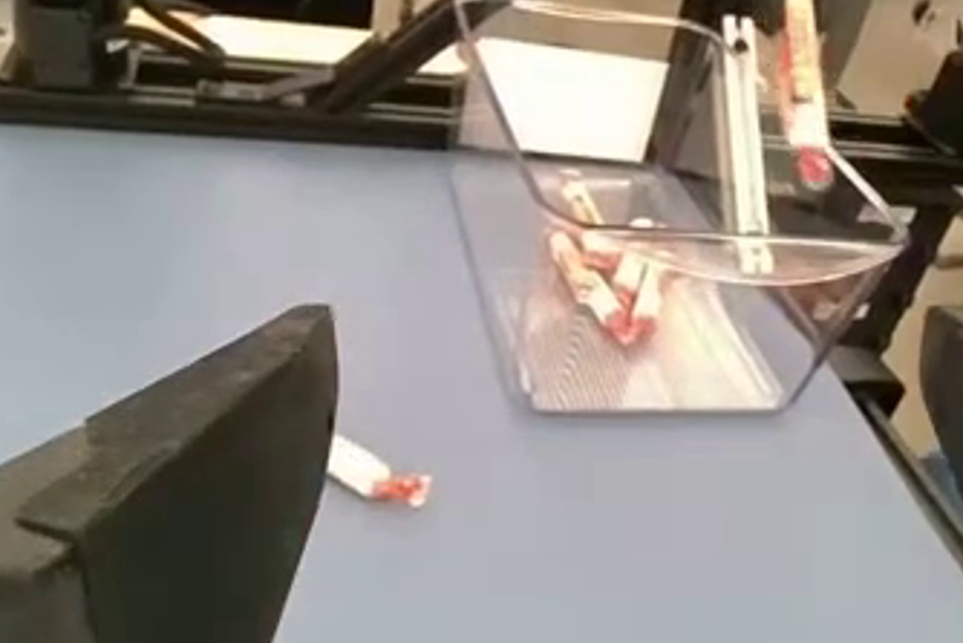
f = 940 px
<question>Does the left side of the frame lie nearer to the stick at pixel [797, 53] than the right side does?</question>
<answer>No.</answer>
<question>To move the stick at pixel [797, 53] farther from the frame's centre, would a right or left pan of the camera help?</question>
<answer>Left.</answer>
